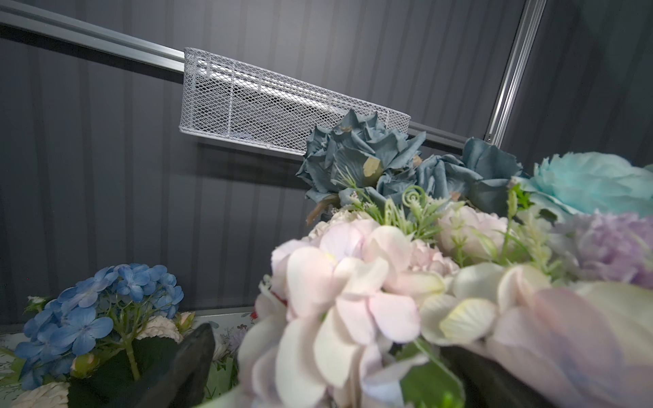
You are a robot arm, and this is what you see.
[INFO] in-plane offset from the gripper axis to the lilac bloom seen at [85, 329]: 29 cm to the left; 16 cm down
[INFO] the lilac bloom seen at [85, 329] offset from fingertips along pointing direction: 12 cm
